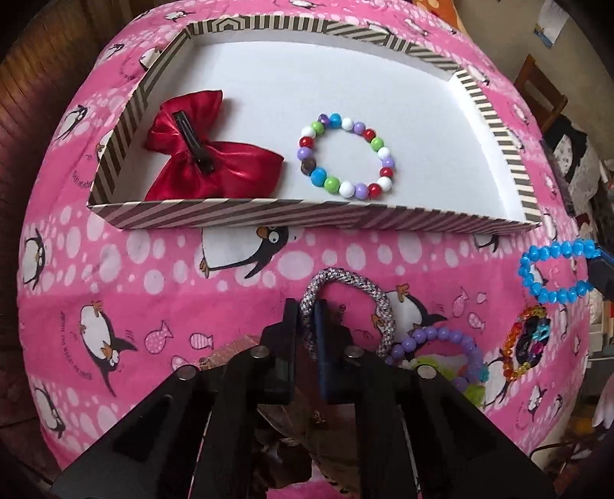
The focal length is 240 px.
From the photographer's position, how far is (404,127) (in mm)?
168

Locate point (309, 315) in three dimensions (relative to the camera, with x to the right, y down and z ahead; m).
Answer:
(0.003, 0.033, 0.119)

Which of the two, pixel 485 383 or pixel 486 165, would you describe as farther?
pixel 486 165

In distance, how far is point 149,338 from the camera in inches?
4.23

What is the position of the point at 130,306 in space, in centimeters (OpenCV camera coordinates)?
(-10.2, 3.2, 10.9)

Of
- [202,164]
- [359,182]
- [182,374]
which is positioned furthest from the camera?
[359,182]

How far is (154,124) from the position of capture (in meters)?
0.122

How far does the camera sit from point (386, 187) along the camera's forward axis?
0.459ft

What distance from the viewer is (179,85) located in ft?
0.487

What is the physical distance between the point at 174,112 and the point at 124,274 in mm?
107

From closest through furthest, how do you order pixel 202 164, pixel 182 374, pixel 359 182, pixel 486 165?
pixel 182 374
pixel 202 164
pixel 359 182
pixel 486 165

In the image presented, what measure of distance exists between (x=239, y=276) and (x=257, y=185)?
51 mm

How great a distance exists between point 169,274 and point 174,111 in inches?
4.15

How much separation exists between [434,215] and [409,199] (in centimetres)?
4.1

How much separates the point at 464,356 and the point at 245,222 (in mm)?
171

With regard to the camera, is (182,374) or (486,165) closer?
(182,374)

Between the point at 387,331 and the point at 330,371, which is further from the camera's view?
the point at 387,331

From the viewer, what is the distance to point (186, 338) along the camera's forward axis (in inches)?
4.39

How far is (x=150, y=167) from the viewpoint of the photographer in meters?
0.127

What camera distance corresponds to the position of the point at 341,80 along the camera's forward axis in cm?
17.3

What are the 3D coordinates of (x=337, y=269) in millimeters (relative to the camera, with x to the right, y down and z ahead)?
(19, 10, 128)

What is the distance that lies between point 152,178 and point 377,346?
0.569ft

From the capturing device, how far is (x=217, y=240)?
5.01 inches
